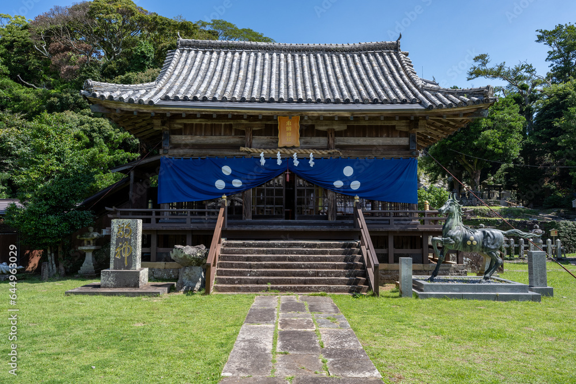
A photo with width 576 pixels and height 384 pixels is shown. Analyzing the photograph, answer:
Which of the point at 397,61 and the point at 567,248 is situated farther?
the point at 567,248

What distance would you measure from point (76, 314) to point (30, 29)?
3548 centimetres

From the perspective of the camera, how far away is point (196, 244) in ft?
41.5

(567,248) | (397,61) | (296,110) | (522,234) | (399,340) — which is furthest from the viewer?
(567,248)

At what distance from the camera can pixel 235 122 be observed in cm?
1254

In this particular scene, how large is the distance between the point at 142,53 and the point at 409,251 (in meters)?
26.1

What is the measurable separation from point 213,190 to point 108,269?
4.18m

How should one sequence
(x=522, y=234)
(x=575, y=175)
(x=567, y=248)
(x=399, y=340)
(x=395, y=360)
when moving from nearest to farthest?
(x=395, y=360), (x=399, y=340), (x=522, y=234), (x=567, y=248), (x=575, y=175)

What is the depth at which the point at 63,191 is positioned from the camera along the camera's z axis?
40.9ft

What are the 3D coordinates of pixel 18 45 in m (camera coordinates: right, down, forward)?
(-23.53, -12.83, 31.11)

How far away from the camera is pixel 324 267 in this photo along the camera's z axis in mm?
9875

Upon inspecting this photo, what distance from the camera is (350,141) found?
42.2ft

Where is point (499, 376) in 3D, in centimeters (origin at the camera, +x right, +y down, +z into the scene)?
(245, 214, 413)

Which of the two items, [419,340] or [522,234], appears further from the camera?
[522,234]

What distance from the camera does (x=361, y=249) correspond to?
10.3 m

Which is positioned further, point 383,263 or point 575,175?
point 575,175

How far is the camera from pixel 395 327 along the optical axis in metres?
6.07

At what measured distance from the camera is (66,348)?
16.3ft

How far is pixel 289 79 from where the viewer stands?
1419 cm

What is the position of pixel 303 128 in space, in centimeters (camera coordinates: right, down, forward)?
(55, -232, 1290)

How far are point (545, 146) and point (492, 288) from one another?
3684 cm

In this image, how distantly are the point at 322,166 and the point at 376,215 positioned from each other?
2.91m

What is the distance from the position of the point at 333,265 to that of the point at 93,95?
868 centimetres
